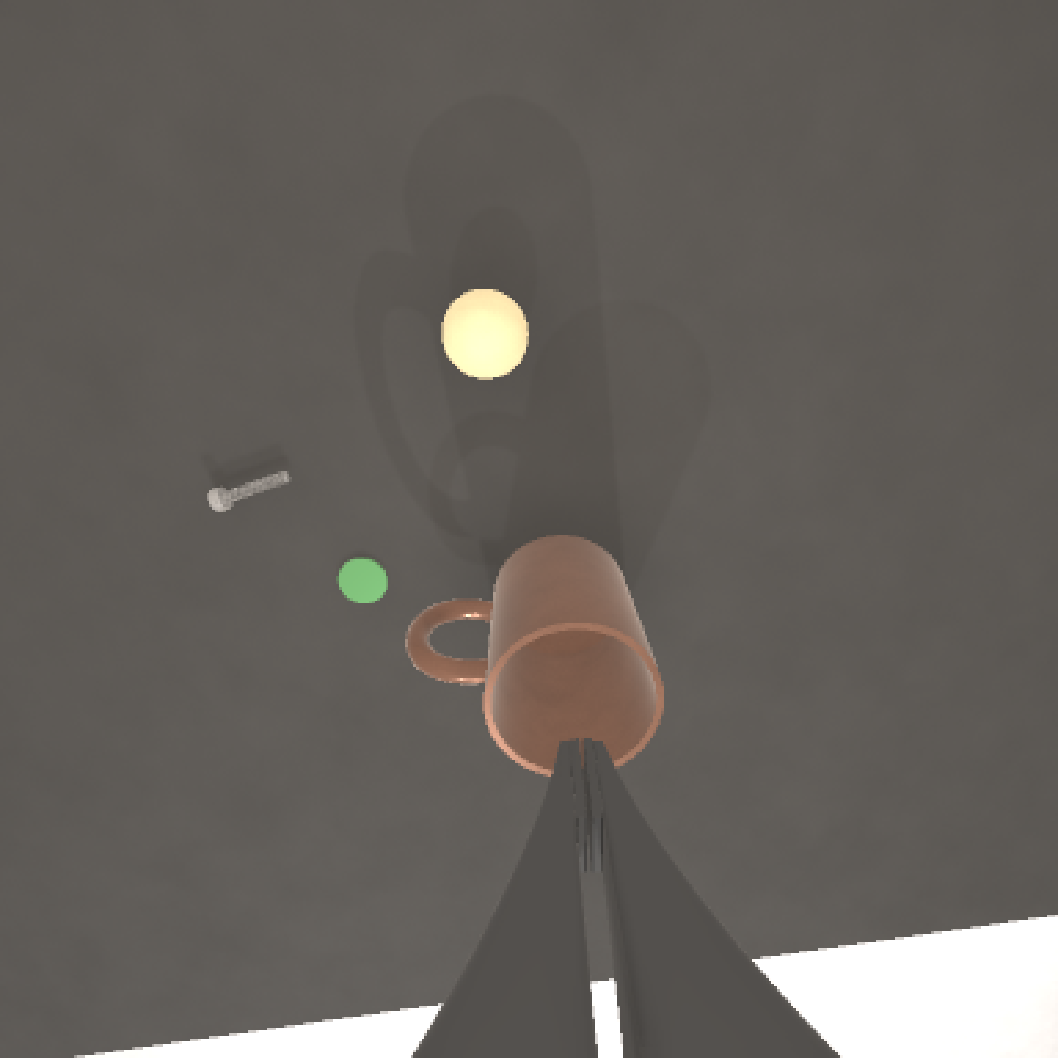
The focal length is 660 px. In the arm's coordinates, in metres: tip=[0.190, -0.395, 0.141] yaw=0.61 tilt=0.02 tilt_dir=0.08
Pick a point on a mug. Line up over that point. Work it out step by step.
Mug: pixel (557, 665)
Spot straight below the gripper: (551, 533)
Gap right in the image ≈ 0.002 m
Gap up in the image ≈ -0.069 m
Image right, in the arm's axes = (cos(yaw), sin(yaw)) = (cos(0.61), sin(0.61)) = (0.820, 0.573)
Image up, in the arm's axes = (-sin(yaw), cos(yaw)) = (-0.573, 0.820)
Move = gap right × image right + gap up × image up = 0.002 × (0.820, 0.573) + (-0.069) × (-0.573, 0.820) = (0.041, -0.055) m
Goal = tip + move = (0.190, -0.395) + (0.041, -0.055) = (0.231, -0.450) m
Length of the move = √(0.041² + (-0.055)²) = 0.069 m
Lined up already (within 0.02 m)? 0.069 ≥ 0.02, so no
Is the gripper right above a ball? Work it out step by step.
Ball: pixel (486, 334)
Spot straight below the gripper: (551, 533)
Gap right in the image ≈ -0.028 m
Gap up in the image ≈ 0.099 m
Image right, in the arm's axes = (cos(yaw), sin(yaw)) = (cos(0.61), sin(0.61)) = (0.820, 0.573)
Image up, in the arm's axes = (-sin(yaw), cos(yaw)) = (-0.573, 0.820)
Move = gap right × image right + gap up × image up = -0.028 × (0.820, 0.573) + 0.099 × (-0.573, 0.820) = (-0.080, 0.065) m
Goal = tip + move = (0.190, -0.395) + (-0.080, 0.065) = (0.110, -0.330) m
Length of the move = √((-0.080)² + 0.065²) = 0.103 m
Lined up (within 0.02 m)? 0.103 ≥ 0.02, so no
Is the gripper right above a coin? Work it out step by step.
Coin: pixel (362, 579)
Spot straight below the gripper: (551, 533)
Gap right in the image ≈ -0.098 m
Gap up in the image ≈ -0.023 m
Image right, in the arm's axes = (cos(yaw), sin(yaw)) = (cos(0.61), sin(0.61)) = (0.820, 0.573)
Image up, in the arm's axes = (-sin(yaw), cos(yaw)) = (-0.573, 0.820)
Move = gap right × image right + gap up × image up = -0.098 × (0.820, 0.573) + (-0.023) × (-0.573, 0.820) = (-0.067, -0.075) m
Goal = tip + move = (0.190, -0.395) + (-0.067, -0.075) = (0.123, -0.470) m
Length of the move = √((-0.067)² + (-0.075)²) = 0.101 m
Lined up (within 0.02 m)? 0.101 ≥ 0.02, so no
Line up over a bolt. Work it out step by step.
Bolt: pixel (227, 497)
Spot straight below the gripper: (551, 533)
Gap right in the image ≈ -0.156 m
Gap up in the image ≈ 0.024 m
Image right, in the arm's axes = (cos(yaw), sin(yaw)) = (cos(0.61), sin(0.61)) = (0.820, 0.573)
Image up, in the arm's axes = (-sin(yaw), cos(yaw)) = (-0.573, 0.820)
Move = gap right × image right + gap up × image up = -0.156 × (0.820, 0.573) + 0.024 × (-0.573, 0.820) = (-0.142, -0.070) m
Goal = tip + move = (0.190, -0.395) + (-0.142, -0.070) = (0.048, -0.465) m
Length of the move = √((-0.142)² + (-0.070)²) = 0.158 m
Lined up already (within 0.02 m)? 0.158 ≥ 0.02, so no
